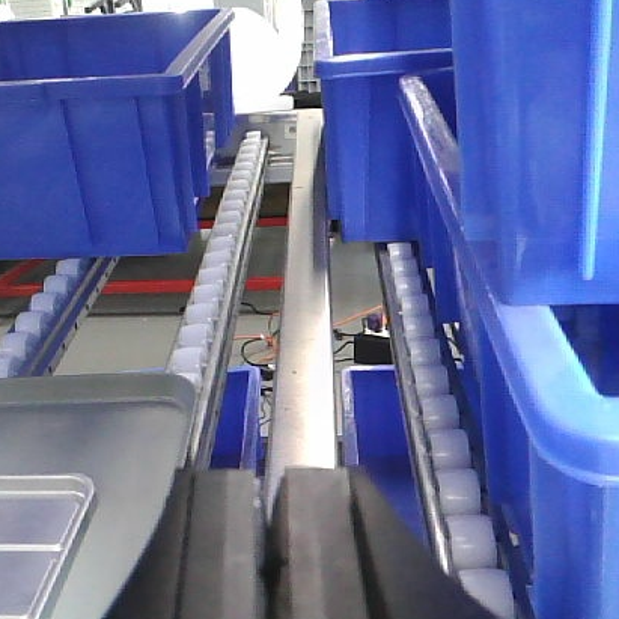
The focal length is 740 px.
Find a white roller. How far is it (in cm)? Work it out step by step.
Location: (469, 529)
Edges: (451, 543), (494, 539)
Apparent size = √((494 - 451)² + (543 - 539)²) = 43 px
Actual size ≈ 2.2 cm
Depth = focal length × actual size / apparent size = 740 × 2.2 / 43 = 37.9 cm
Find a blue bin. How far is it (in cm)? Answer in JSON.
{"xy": [41, 137], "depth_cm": 64.9}
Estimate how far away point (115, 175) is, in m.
0.661
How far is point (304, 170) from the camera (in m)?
0.947
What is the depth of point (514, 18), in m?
0.248
